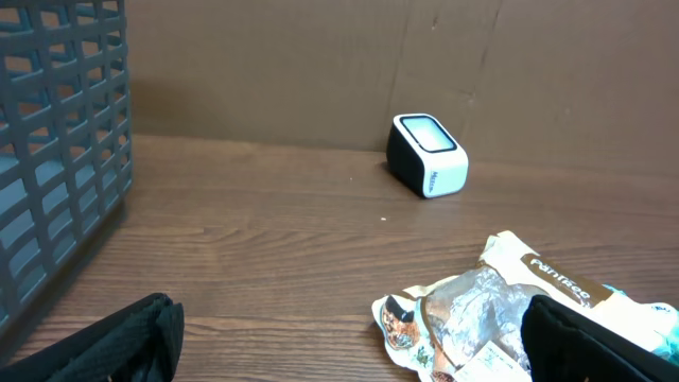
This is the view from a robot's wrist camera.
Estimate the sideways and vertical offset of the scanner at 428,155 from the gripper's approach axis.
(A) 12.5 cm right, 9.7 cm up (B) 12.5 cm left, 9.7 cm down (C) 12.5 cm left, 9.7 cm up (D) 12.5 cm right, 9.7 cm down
D
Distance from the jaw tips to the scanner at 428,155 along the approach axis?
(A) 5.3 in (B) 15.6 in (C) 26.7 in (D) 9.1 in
B
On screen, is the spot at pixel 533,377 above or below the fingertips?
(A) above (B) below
B
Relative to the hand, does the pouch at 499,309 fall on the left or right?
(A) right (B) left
A
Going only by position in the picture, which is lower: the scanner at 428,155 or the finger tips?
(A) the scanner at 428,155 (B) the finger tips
B
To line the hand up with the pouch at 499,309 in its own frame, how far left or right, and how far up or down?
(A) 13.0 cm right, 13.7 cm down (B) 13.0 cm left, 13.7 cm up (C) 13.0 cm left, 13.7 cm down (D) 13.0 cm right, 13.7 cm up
A
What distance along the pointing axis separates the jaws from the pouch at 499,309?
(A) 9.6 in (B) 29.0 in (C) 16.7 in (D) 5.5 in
D
